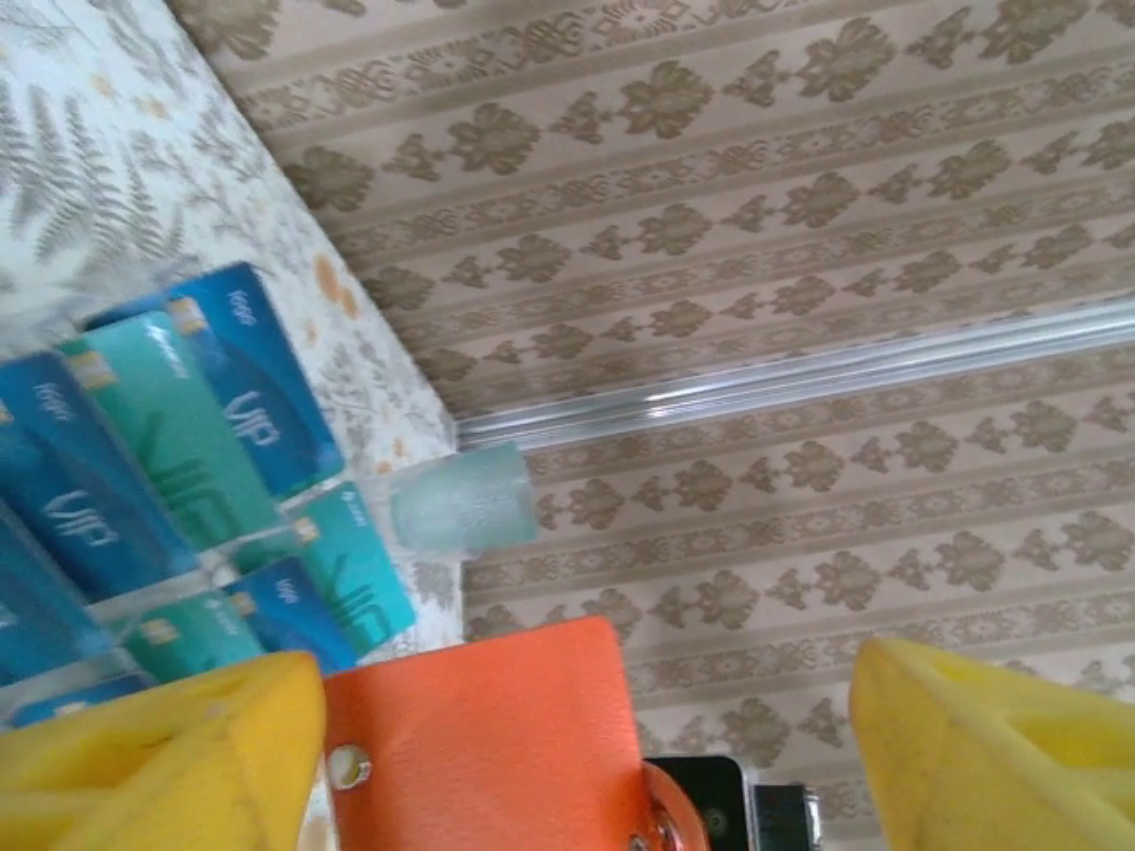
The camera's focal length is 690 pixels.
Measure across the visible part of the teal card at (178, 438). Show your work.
Real span ≈ 8.4 cm
Edges: (109, 325), (238, 535)
Span in the image = √((238 − 109)² + (535 − 325)²) = 246 px
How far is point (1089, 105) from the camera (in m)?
0.574
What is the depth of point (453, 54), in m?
0.470
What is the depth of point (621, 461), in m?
0.886
